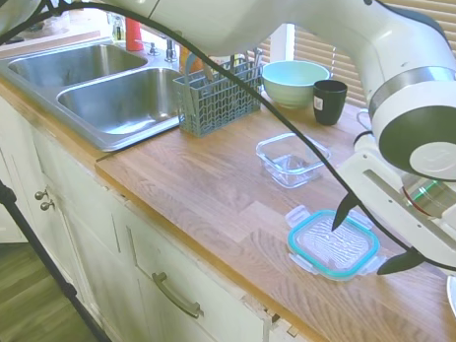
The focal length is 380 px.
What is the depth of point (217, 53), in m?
0.267
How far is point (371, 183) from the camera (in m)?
0.487
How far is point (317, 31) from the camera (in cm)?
37.8
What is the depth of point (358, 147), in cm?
49.0
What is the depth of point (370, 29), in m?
0.383
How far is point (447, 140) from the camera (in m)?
0.312
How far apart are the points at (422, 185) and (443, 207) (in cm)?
3.1
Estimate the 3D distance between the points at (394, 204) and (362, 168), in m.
0.059
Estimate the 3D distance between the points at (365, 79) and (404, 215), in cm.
19.2
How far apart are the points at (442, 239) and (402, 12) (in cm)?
26.8
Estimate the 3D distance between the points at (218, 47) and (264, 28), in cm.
3.4
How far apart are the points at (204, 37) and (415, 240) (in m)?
0.384
